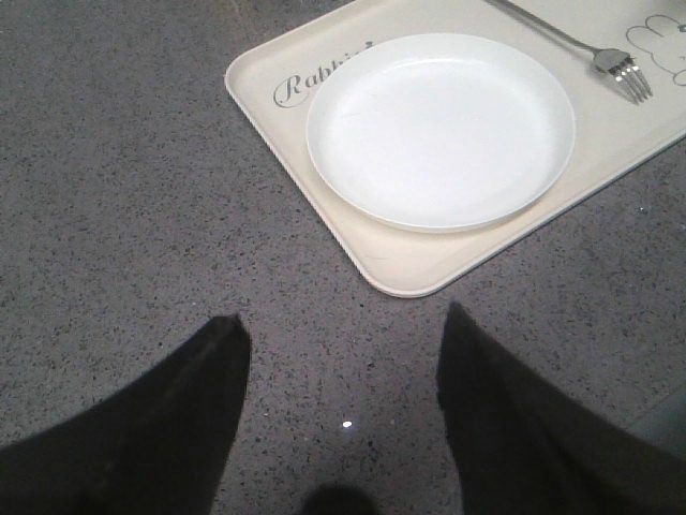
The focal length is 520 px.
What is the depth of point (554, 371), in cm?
28.5
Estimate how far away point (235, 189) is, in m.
0.380
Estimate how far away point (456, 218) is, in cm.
34.1
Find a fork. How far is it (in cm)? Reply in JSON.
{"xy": [613, 61], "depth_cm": 39.9}
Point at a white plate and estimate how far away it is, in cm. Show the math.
Pixel: (440, 133)
Endpoints: (307, 132), (573, 132)
Size in pixels = 573 − 307 = 266 px
Physical size ≈ 18.2 cm
Distance from the camera = focal length × physical size ÷ size in pixels = 520 × 18.2 ÷ 266 = 35.6 cm
